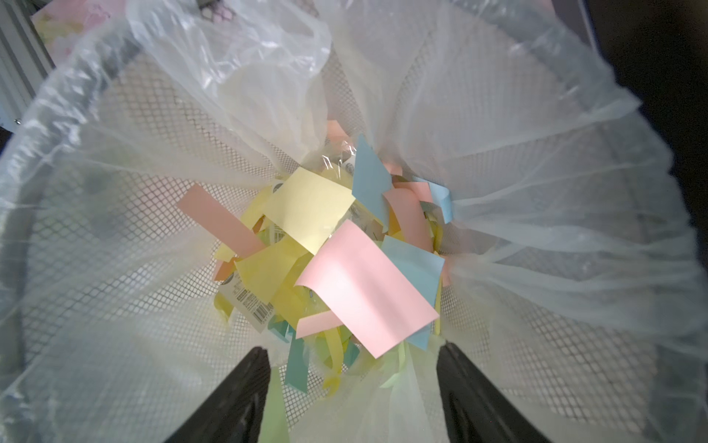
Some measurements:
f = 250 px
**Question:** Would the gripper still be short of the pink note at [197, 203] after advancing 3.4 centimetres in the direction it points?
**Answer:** yes

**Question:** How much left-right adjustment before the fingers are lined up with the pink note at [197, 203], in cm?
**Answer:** left: 9.7 centimetres

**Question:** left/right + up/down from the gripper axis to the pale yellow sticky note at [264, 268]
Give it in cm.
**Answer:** left: 6.3 centimetres, then down: 2.2 centimetres

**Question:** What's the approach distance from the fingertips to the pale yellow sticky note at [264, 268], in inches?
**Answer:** 3.1 inches

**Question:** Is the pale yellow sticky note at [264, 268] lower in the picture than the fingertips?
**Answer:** no

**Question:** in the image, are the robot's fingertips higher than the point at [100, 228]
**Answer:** no

